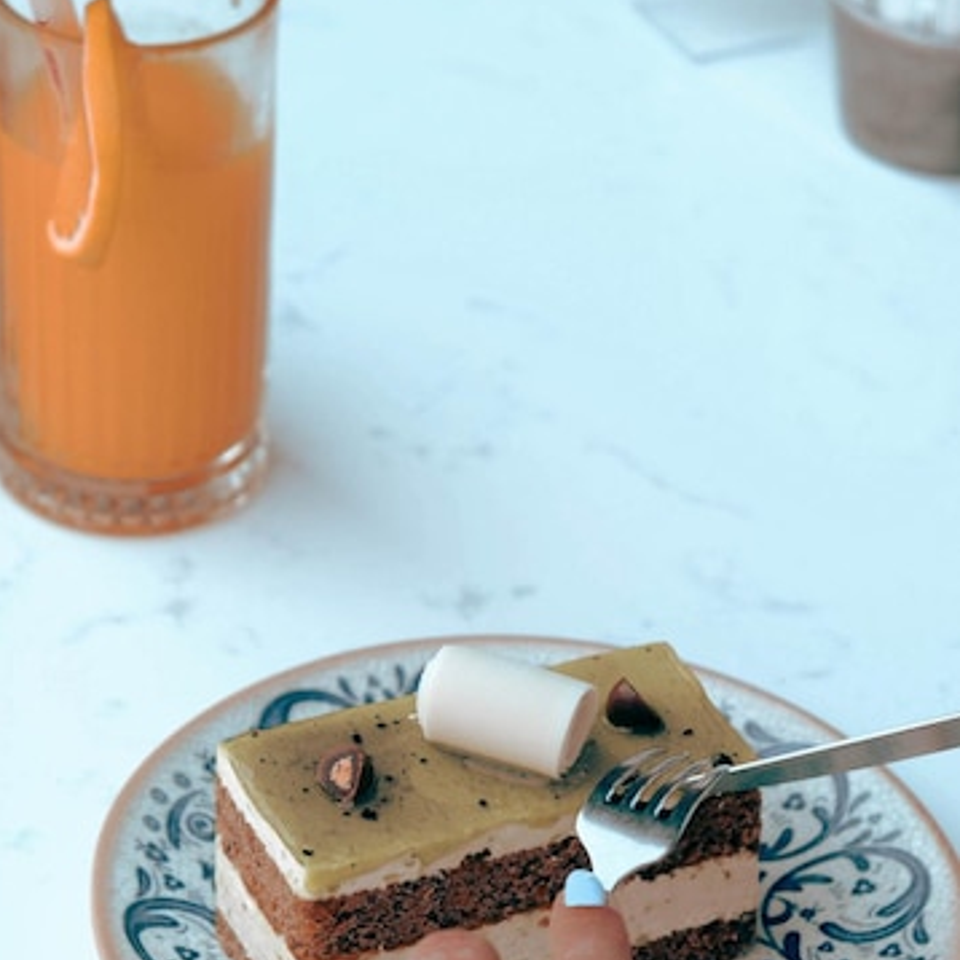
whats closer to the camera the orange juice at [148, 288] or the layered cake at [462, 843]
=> The layered cake is closer.
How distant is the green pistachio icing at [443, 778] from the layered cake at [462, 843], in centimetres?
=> It's about 1.7 centimetres.
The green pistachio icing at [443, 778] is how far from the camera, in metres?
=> 0.745 metres or so.
